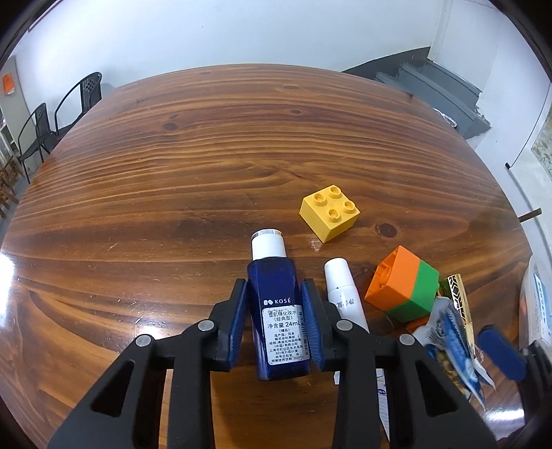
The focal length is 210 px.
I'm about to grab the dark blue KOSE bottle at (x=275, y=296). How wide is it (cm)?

2.7 centimetres

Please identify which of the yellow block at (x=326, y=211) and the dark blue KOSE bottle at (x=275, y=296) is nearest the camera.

The dark blue KOSE bottle

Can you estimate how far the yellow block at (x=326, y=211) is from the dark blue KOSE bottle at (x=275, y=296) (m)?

0.069 metres

